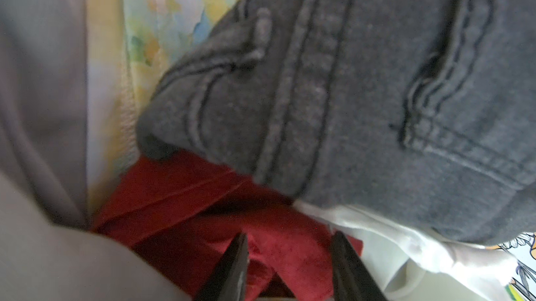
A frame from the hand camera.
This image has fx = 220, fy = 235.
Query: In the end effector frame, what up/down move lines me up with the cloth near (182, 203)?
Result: Estimate: 2.8 cm up.
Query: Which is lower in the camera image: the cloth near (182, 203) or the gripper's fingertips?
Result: In the camera image, the gripper's fingertips appear lower than the cloth near (182, 203).
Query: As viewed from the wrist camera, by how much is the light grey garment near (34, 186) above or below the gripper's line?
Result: Around 4.4 cm up, I think.
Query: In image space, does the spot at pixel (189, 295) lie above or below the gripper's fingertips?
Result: The spot at pixel (189, 295) appears below the gripper's fingertips in the picture.
